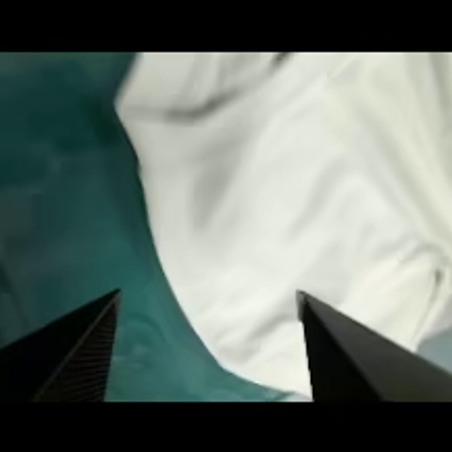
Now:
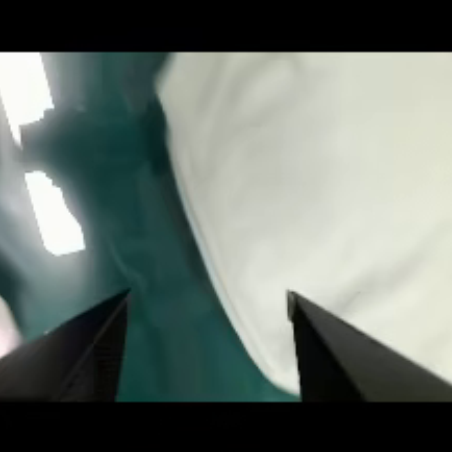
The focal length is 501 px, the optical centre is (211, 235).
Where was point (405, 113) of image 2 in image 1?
out of view
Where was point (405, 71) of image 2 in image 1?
out of view
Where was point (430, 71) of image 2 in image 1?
out of view
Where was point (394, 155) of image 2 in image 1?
out of view
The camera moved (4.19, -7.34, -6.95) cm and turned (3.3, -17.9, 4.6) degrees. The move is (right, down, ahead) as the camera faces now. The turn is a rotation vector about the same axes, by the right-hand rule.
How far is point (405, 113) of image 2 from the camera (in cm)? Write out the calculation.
In image 1: out of view, so can't triangulate
Estimated depth ≈ 28.9 cm
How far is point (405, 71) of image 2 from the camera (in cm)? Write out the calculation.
In image 1: out of view, so can't triangulate
Estimated depth ≈ 28.0 cm
